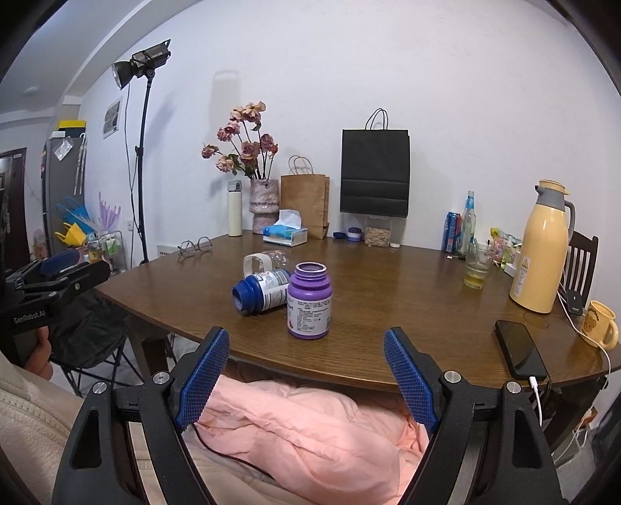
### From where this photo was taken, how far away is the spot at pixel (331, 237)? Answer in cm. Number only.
99.0

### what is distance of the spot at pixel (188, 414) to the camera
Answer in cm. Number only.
6.1

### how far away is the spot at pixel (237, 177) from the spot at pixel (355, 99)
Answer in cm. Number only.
65.3

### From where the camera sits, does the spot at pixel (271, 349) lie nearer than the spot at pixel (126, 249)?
yes

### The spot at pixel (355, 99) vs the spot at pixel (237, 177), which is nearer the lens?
spot at pixel (355, 99)

